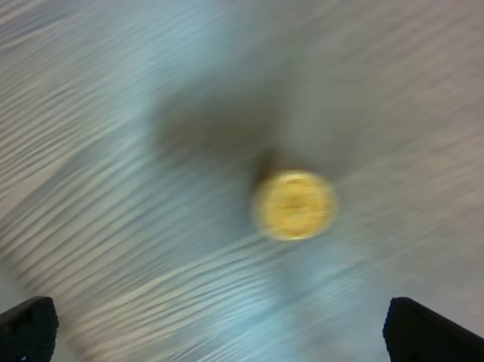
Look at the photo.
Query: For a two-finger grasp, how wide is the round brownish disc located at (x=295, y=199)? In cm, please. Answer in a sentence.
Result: To grasp the round brownish disc located at (x=295, y=199), the gripper must open about 5.0 cm.
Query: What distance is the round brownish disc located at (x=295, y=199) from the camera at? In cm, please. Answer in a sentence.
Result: The distance between the camera and the round brownish disc located at (x=295, y=199) comes out to 24.5 cm.
